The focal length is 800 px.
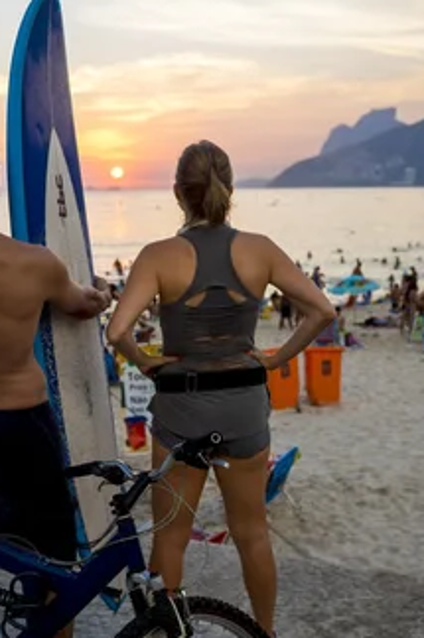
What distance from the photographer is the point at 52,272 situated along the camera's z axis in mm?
2532

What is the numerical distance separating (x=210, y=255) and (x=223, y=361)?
0.40 m

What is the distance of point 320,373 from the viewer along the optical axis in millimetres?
13178

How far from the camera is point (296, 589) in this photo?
4872mm

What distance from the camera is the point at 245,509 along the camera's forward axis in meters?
3.06

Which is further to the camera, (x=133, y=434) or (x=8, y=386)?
(x=133, y=434)

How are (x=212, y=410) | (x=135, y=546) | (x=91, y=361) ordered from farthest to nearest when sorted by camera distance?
(x=91, y=361)
(x=212, y=410)
(x=135, y=546)

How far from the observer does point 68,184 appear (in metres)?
3.87

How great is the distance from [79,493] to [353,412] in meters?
9.66

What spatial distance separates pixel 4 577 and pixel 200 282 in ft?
9.04

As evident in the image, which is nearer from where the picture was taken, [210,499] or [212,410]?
[212,410]

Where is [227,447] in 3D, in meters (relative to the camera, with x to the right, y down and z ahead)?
(0.06, 0.49, 2.98)

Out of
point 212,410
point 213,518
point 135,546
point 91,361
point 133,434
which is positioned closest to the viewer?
point 135,546

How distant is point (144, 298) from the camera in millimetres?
2911

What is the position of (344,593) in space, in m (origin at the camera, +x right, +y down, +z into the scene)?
(0.82, 1.71, 4.88)

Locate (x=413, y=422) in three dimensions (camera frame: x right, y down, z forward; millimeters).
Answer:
(2962, 1538, 11834)

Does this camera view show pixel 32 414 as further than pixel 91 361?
No

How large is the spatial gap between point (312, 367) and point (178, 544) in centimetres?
1028

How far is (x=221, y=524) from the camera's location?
6878mm

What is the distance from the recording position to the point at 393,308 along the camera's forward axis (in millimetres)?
26719

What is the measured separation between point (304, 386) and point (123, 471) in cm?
1218

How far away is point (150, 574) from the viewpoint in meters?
2.23

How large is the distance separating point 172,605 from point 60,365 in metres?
1.36
